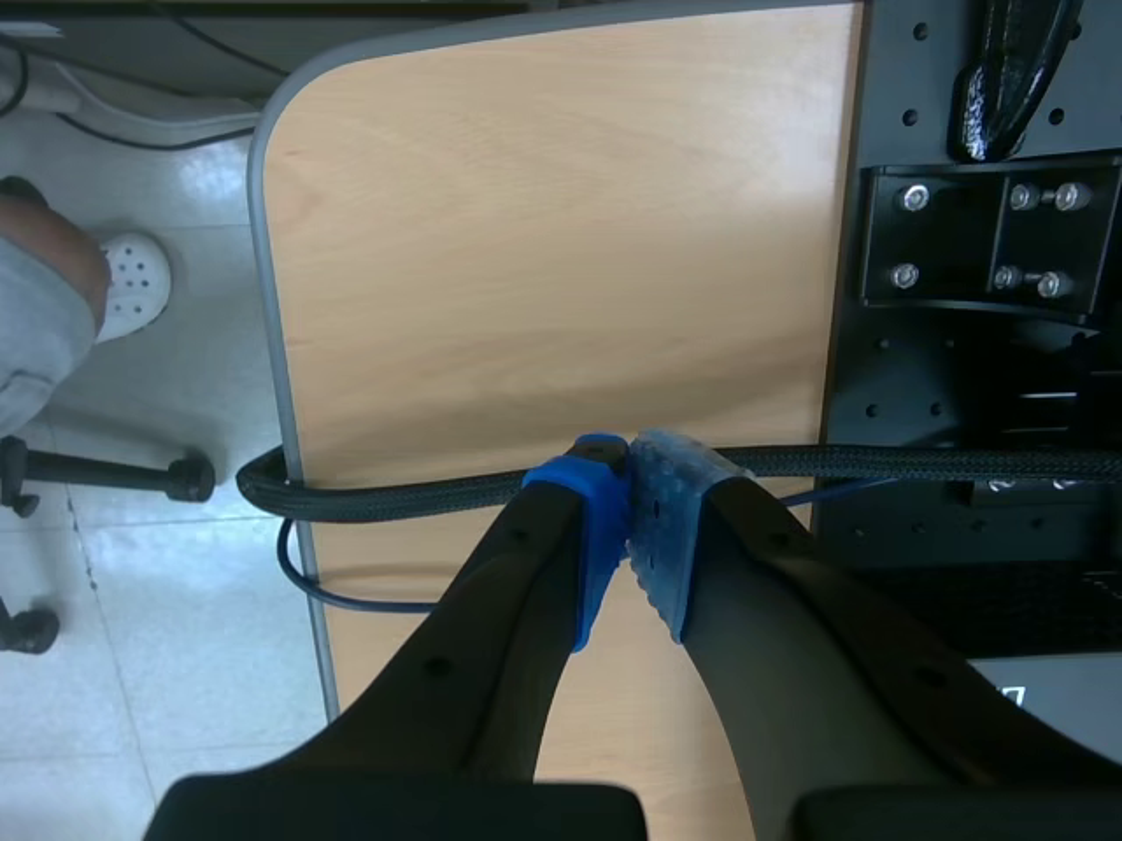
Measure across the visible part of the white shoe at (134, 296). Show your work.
Physical size ≈ 12.9 cm
Edge pixels: (133, 332), (138, 232)
Size in the image = √((138 - 133)² + (332 - 232)²) = 100 px
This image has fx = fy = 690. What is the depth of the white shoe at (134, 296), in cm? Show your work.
Distance = focal length · physical size / size in the image = 690 · 12.9 / 100 = 89.0 cm
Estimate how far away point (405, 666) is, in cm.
6.8
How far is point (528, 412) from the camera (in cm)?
30.3
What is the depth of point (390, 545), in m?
0.319
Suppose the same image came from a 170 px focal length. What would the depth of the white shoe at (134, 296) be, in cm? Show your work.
Distance = focal length · physical size / size in the image = 170 · 12.9 / 100 = 21.9 cm
